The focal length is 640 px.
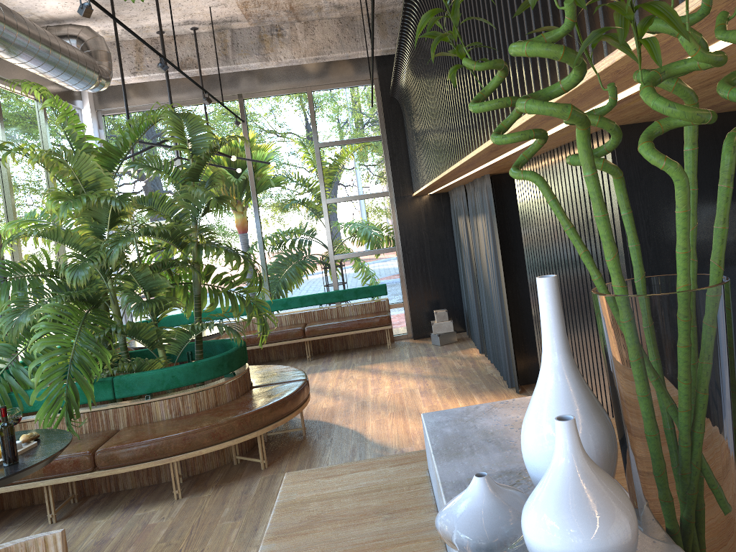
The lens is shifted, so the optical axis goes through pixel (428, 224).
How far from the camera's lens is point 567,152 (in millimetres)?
3671

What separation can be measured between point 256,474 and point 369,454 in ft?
2.77

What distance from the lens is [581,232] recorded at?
361 centimetres

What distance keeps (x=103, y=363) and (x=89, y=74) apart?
10.2 ft

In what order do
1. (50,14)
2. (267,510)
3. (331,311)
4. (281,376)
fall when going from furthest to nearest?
(331,311), (50,14), (281,376), (267,510)

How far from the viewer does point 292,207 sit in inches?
360

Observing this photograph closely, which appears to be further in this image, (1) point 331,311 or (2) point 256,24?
(1) point 331,311

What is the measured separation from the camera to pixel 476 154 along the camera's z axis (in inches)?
140

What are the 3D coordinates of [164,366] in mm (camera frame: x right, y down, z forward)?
(-2239, 1196, 5403)

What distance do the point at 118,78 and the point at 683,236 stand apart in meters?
8.61

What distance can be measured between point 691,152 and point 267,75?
869 cm

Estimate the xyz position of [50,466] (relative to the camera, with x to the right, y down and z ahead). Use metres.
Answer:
(-2.51, 1.60, 4.23)

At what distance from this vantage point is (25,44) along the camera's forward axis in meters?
5.32

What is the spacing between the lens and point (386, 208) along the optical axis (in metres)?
9.28

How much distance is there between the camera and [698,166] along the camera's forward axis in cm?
307

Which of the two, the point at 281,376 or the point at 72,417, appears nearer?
the point at 72,417

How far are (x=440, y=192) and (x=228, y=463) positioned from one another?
15.7 feet

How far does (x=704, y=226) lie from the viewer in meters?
3.07

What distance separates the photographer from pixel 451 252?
9.13 meters

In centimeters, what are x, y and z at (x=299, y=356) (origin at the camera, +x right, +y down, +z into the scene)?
(-182, 186, 898)

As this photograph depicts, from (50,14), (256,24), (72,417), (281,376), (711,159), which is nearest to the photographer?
(711,159)

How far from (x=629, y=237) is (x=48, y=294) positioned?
203 inches

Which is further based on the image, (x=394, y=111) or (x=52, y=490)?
(x=394, y=111)
